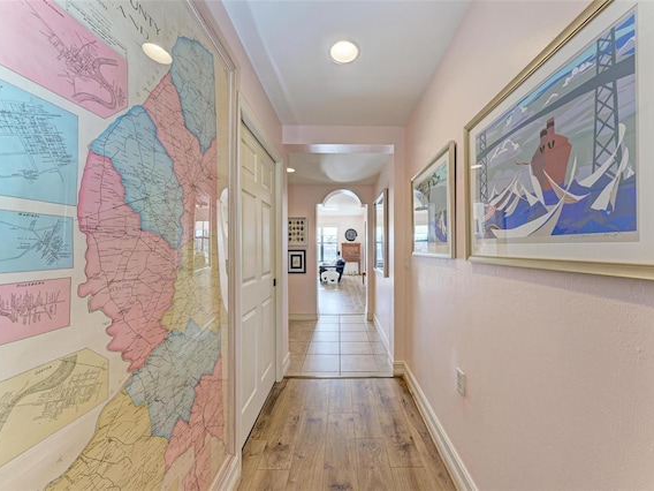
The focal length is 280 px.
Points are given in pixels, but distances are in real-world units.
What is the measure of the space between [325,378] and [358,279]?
7692 millimetres

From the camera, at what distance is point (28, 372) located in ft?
1.77

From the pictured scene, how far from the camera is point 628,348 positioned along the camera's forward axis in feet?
1.90

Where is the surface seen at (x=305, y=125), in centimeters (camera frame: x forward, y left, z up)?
(256, 18, 110)

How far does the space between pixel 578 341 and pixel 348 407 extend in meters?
1.82

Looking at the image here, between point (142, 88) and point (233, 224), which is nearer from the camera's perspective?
point (142, 88)

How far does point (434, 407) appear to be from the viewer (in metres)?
1.77

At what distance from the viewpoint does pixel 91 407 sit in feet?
2.19

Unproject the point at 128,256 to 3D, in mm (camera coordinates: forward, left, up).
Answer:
(771, 519, -29)

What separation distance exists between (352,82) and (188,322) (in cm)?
178

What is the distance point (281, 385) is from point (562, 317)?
7.57 feet

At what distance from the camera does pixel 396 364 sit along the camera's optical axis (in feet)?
8.63

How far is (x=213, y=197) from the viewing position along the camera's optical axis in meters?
1.25

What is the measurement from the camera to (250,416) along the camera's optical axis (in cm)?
189

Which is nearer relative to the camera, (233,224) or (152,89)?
(152,89)

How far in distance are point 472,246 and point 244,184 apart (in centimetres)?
135

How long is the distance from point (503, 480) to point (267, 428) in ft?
4.78

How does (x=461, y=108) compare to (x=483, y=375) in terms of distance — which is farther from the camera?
(x=461, y=108)

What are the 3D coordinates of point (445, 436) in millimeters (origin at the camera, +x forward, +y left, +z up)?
(1566, -684, -1094)

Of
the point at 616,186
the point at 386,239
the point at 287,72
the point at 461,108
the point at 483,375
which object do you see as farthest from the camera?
the point at 386,239

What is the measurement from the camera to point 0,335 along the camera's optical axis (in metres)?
0.50

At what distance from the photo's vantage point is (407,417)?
1.99m

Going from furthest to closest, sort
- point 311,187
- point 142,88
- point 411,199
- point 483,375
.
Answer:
point 311,187, point 411,199, point 483,375, point 142,88
